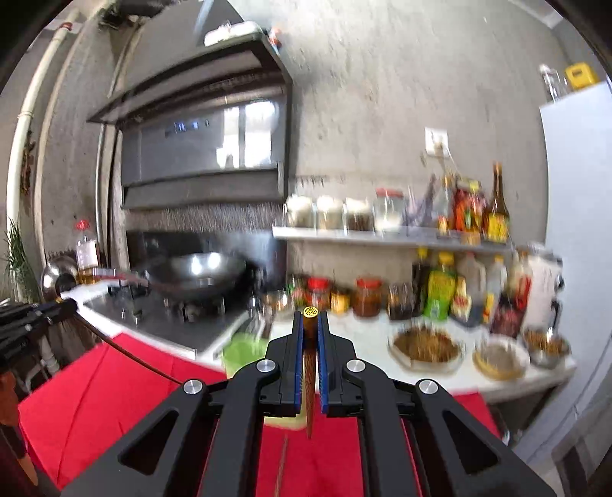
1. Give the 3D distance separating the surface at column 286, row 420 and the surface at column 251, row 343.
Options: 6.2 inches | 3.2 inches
6.2 inches
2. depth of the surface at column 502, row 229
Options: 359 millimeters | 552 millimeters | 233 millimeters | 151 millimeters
552 millimeters
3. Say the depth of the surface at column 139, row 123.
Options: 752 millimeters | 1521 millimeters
752 millimeters
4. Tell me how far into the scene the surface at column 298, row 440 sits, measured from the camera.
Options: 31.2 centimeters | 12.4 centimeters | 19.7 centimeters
31.2 centimeters
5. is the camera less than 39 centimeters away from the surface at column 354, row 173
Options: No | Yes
No
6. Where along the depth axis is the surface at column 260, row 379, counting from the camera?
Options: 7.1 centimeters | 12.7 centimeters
7.1 centimeters
